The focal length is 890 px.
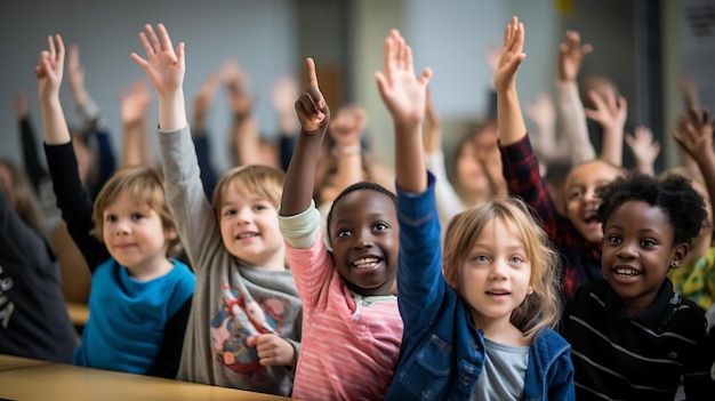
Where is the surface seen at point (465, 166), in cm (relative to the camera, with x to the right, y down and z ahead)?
(60, -19, 498)

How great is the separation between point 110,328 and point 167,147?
1.97 ft

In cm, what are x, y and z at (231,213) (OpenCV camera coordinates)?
(-35, 3, 245)

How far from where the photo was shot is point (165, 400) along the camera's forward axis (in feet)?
6.88

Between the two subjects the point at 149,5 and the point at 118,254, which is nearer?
the point at 118,254

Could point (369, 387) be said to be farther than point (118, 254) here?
No

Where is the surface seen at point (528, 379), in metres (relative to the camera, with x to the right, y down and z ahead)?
(0.35, 0.37, 1.82)

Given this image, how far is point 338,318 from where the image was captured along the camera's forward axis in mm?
2062

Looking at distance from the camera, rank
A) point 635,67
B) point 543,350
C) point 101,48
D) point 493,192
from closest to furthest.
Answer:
point 543,350, point 493,192, point 635,67, point 101,48

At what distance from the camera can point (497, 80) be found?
87.7 inches

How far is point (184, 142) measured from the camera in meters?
2.39

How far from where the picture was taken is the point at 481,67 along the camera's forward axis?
7.39m

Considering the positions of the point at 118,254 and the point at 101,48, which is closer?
the point at 118,254

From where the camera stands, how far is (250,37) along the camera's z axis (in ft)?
25.3

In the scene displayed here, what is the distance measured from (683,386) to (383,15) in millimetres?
5955

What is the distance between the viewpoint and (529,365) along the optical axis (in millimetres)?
1841

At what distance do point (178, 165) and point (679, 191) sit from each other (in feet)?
4.15

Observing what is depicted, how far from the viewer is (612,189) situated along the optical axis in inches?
86.7

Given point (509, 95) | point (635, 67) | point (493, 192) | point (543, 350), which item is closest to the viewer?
point (543, 350)

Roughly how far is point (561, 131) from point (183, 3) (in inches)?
129

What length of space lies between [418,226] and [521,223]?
304 mm

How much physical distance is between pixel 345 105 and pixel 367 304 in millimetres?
5793

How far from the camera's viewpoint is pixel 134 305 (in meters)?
2.57
